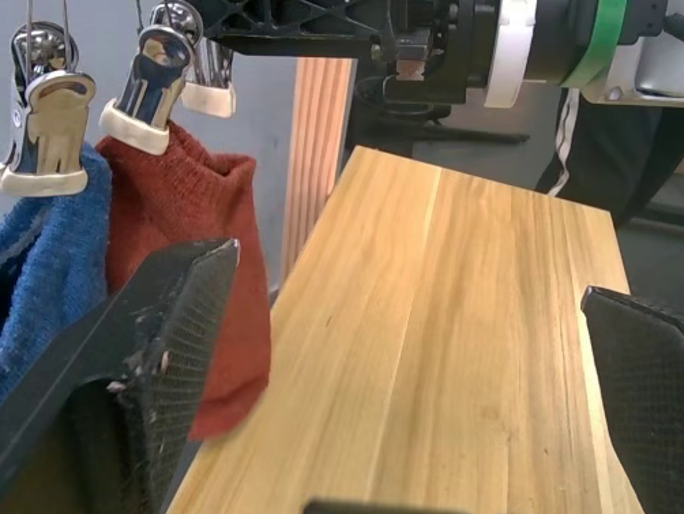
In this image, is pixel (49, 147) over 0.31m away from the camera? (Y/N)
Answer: N.
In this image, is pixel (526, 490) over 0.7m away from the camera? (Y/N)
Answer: N.
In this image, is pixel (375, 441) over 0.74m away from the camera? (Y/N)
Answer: N.
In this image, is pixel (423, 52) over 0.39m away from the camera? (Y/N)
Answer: N.
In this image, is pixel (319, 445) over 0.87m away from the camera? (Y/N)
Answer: N.
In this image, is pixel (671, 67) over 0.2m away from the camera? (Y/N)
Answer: N.
